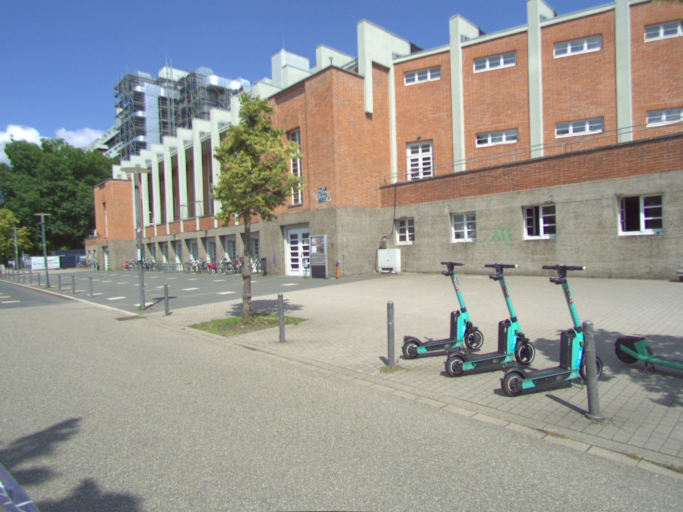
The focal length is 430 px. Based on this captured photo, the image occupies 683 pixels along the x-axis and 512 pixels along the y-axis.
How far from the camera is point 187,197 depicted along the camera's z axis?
129 ft

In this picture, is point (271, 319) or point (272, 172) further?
point (271, 319)

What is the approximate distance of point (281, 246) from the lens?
2148 cm

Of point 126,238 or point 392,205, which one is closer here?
point 392,205

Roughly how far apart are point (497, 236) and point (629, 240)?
4.15m

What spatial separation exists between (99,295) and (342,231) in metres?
10.0

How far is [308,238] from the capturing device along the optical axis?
18876 millimetres

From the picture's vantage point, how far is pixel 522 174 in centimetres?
1553

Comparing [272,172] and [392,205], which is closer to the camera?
[272,172]

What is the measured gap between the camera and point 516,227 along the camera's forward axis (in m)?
15.7

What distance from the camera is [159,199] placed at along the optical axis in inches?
1728

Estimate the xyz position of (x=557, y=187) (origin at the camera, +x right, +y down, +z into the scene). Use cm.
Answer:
(732, -226, 1473)

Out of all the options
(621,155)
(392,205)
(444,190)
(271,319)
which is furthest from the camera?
(392,205)

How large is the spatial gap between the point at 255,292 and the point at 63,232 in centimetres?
6316

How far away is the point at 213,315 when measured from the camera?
9852mm

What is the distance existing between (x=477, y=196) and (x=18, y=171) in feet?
238

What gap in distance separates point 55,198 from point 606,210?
71501 mm

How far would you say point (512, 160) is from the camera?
63.1 ft

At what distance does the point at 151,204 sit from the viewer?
147ft

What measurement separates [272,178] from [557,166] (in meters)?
10.8

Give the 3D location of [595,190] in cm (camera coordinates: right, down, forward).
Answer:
(813, -203, 1393)

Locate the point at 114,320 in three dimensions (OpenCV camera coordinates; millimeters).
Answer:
(-5348, 1476, 9858)

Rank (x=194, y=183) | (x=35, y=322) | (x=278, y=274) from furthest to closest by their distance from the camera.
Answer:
1. (x=194, y=183)
2. (x=278, y=274)
3. (x=35, y=322)
